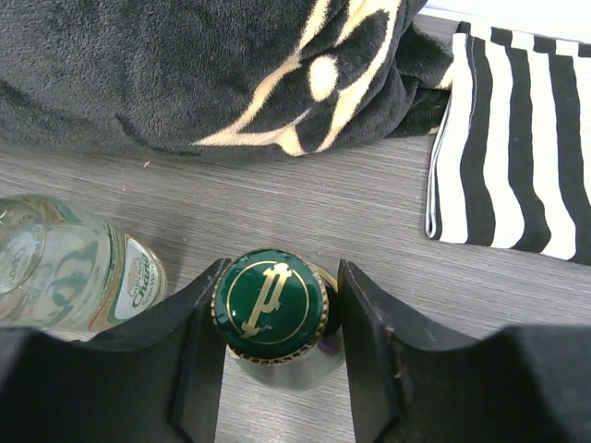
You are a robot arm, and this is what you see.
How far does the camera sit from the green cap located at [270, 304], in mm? ~88 millimetres
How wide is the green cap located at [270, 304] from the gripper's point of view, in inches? ~1.1 inches
